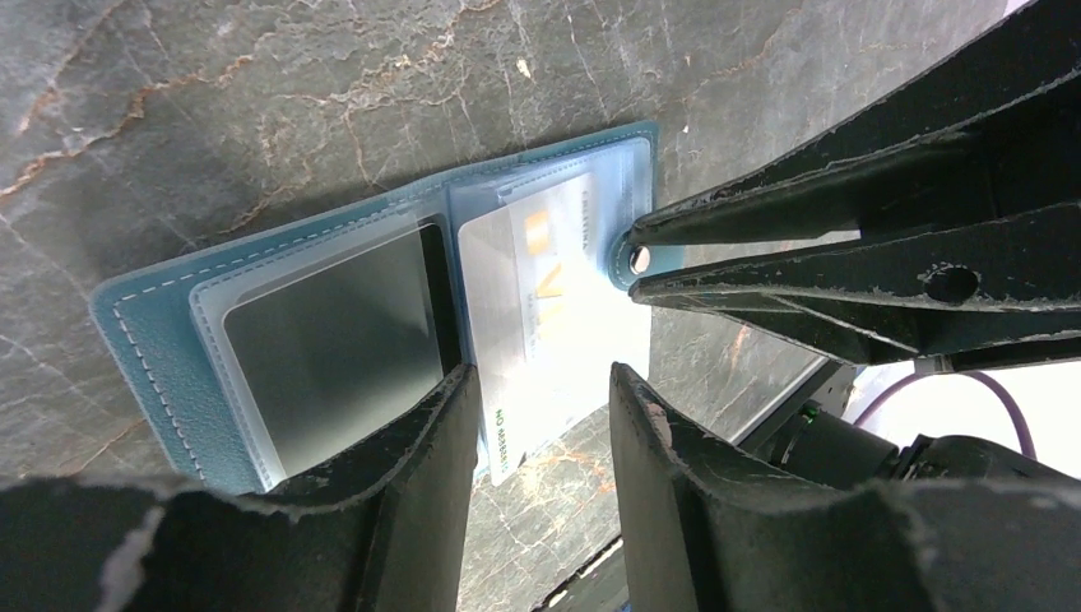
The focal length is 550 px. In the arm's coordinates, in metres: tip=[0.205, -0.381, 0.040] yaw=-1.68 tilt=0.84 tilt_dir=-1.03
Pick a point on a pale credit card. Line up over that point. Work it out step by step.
Pale credit card: pixel (557, 324)
Going straight down, the gripper lands at: (503, 354)
Error right in the image ≈ 0.022 m
Error up in the image ≈ 0.003 m
Image right, in the arm's axes = (cos(yaw), sin(yaw)) = (cos(-1.68), sin(-1.68)) = (-0.109, -0.994)
Image up, in the arm's axes = (-sin(yaw), cos(yaw)) = (0.994, -0.109)
Move = error right × image right + error up × image up = 0.022 × (-0.109, -0.994) + 0.003 × (0.994, -0.109) = (0.001, -0.022) m
New position = tip + move = (0.205, -0.381) + (0.001, -0.022) = (0.206, -0.403) m
Length of the move = √(0.001² + (-0.022)²) = 0.022 m
Already lined up (within 0.02 m)? 0.022 ≥ 0.02, so no
